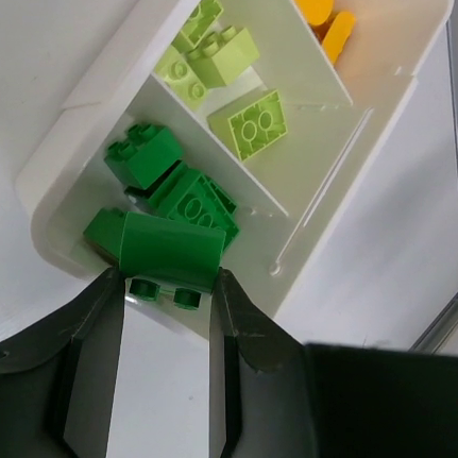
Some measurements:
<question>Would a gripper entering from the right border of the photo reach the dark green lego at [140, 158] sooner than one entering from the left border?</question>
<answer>no</answer>
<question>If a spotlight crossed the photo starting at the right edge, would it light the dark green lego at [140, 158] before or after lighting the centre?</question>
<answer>after</answer>
